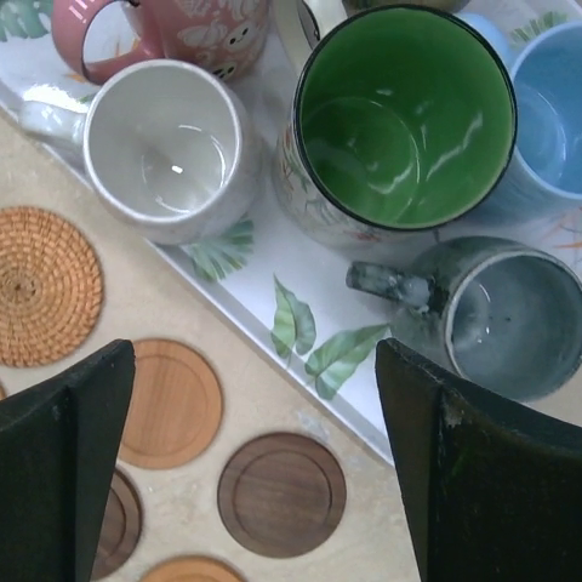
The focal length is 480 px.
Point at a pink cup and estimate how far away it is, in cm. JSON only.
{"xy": [218, 35], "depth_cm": 24.5}
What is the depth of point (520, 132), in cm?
31.8
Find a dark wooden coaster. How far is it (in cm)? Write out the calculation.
Location: (283, 485)
Edges: (218, 495), (346, 495)
Size in the image = 346 - 218 = 128 px
Real size ~ 8.9 cm
Distance = focal length * real size / size in the image = 480 * 8.9 / 128 = 33.4 cm
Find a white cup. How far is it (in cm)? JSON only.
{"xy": [167, 138], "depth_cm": 30.7}
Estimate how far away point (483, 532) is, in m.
0.08
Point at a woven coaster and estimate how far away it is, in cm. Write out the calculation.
Location: (22, 273)
Edges: (21, 207), (21, 366)
Size in the image = 366 - 207 = 159 px
Real size ~ 10.6 cm
Distance = focal length * real size / size in the image = 480 * 10.6 / 159 = 32.0 cm
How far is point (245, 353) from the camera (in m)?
0.33
